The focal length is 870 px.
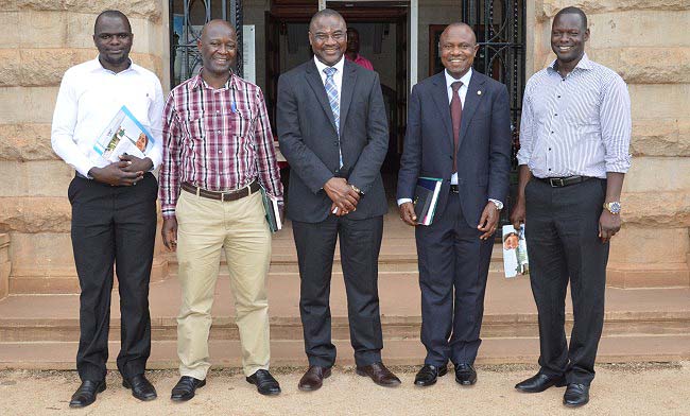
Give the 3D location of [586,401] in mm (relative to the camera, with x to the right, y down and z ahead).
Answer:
(1297, 1041, 4648)

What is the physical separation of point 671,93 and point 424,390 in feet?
10.7

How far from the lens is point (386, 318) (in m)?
5.76

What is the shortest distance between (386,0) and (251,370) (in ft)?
25.0

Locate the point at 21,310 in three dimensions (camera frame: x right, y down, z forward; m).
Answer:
(-2.26, 0.72, 6.04)

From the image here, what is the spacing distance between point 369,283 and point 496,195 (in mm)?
864

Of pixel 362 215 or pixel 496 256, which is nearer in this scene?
pixel 362 215

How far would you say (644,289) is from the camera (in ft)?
21.6

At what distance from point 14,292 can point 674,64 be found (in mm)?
5293

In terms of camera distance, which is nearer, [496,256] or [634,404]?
[634,404]

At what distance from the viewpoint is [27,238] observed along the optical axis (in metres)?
6.68

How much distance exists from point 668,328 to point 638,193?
1198 mm

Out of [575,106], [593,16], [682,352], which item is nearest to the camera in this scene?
[575,106]

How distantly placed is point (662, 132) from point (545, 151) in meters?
2.40

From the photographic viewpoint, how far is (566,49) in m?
4.47

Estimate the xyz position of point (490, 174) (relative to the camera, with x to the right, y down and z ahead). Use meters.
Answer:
(0.81, -0.19, 4.82)

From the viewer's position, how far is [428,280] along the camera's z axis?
4.93 metres

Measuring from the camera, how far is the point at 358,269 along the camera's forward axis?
16.0 ft

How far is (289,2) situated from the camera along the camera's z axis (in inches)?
543

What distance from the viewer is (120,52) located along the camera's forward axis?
14.9 feet

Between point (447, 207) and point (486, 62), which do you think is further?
point (486, 62)

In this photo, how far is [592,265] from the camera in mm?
4582

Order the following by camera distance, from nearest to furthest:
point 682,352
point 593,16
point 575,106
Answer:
point 575,106 → point 682,352 → point 593,16
